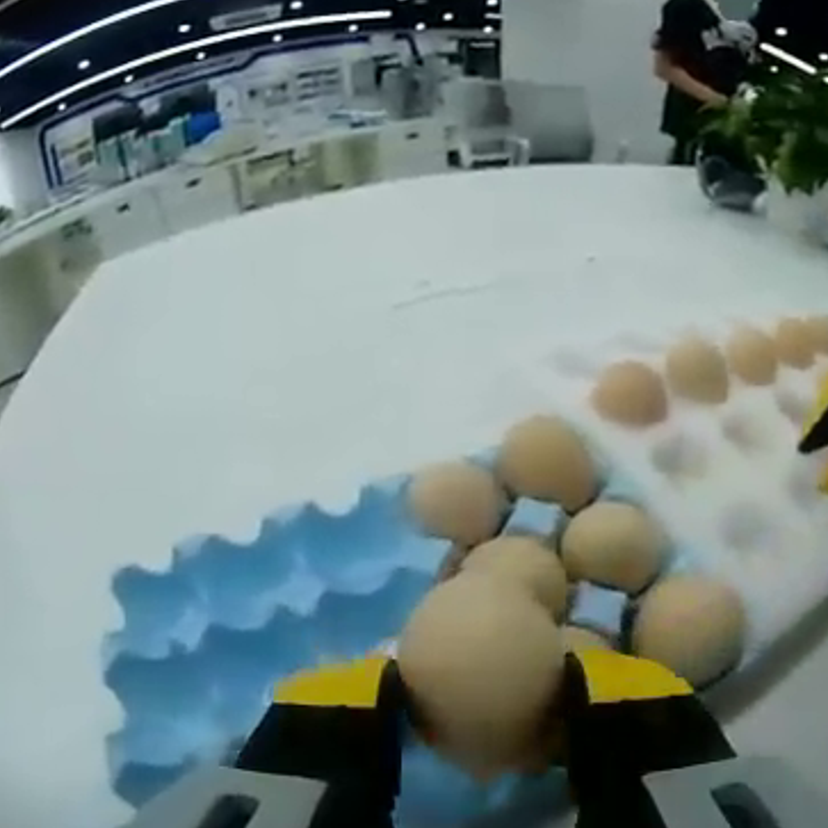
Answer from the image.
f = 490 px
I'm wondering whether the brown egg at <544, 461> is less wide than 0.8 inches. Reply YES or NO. NO
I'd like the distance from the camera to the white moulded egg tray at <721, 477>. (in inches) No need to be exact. 8 inches
